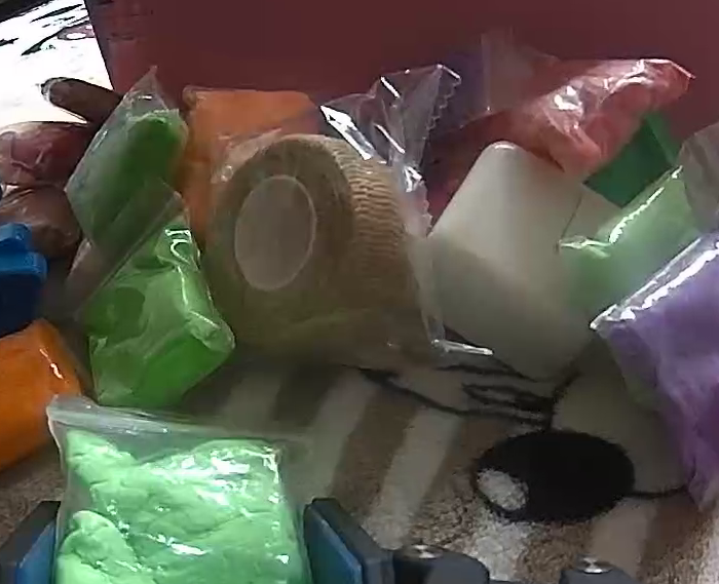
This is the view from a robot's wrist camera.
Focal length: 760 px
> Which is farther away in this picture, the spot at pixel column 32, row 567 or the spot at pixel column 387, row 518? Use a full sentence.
In terms of distance to the camera, between the spot at pixel column 32, row 567 and the spot at pixel column 387, row 518 the larger belongs to the spot at pixel column 387, row 518.
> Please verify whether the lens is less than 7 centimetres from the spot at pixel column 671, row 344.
no
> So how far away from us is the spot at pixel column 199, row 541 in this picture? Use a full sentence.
The camera sees the spot at pixel column 199, row 541 at a depth of 11.5 centimetres.
